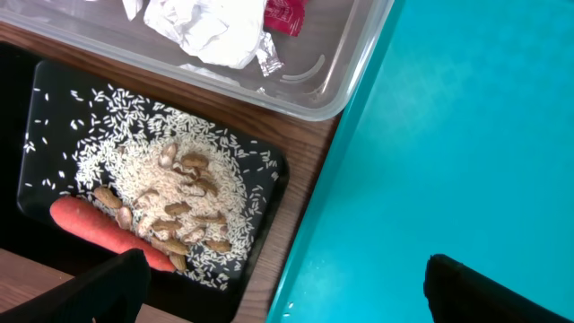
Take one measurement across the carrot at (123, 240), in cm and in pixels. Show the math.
Physical size ≈ 13.0 cm
Edges: (52, 204), (173, 265)
Size in pixels = √((173 - 52)² + (265 - 204)²) = 136 px
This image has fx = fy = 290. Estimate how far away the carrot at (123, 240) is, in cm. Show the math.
Distance from the camera = focal length · physical size / size in pixels = 290 · 13.0 / 136 = 27.7 cm
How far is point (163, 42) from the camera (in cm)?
25.3
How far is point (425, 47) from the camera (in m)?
0.238
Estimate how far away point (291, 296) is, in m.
0.302
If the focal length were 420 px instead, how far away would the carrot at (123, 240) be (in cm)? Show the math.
Distance from the camera = focal length · physical size / size in pixels = 420 · 13.0 / 136 = 40.1 cm
